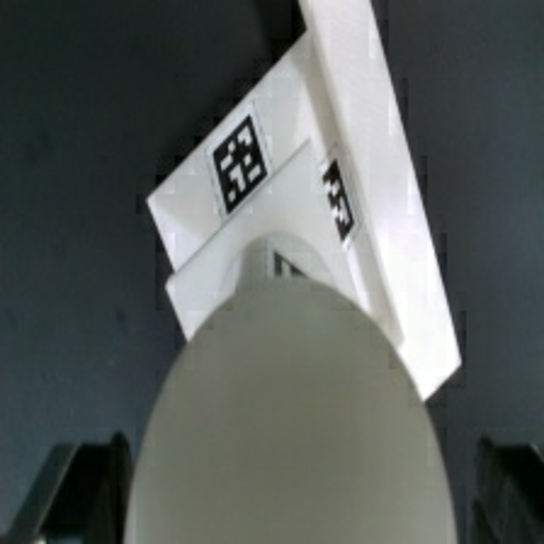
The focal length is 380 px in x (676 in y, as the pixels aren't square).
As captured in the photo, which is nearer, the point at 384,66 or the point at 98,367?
the point at 384,66

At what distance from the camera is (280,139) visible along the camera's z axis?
0.166 metres

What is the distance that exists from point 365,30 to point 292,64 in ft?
0.111

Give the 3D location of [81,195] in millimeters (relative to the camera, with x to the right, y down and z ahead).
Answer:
(-94, -20, 185)

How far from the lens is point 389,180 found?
0.161 m

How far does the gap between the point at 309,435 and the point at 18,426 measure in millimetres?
200

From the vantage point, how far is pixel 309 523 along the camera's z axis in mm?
63

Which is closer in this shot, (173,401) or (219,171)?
(173,401)

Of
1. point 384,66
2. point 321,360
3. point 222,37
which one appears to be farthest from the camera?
point 222,37

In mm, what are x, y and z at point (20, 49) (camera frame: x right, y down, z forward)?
(-116, -56, 174)

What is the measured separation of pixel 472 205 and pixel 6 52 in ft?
0.740

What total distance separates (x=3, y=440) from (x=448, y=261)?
24.0 centimetres

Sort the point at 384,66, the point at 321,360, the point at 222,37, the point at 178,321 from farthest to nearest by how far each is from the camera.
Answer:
the point at 178,321 → the point at 222,37 → the point at 384,66 → the point at 321,360

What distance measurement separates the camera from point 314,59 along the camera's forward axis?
17.0 cm

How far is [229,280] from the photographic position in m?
0.121

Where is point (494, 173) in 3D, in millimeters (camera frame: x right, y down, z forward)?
(109, -26, 192)

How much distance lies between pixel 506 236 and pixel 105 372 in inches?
8.29

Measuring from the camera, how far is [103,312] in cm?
19.5

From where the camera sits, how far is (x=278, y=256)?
114 millimetres

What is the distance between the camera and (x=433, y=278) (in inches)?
6.67

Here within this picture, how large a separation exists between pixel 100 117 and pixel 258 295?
0.141 metres

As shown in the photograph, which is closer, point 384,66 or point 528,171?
point 384,66

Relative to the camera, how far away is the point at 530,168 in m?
0.193
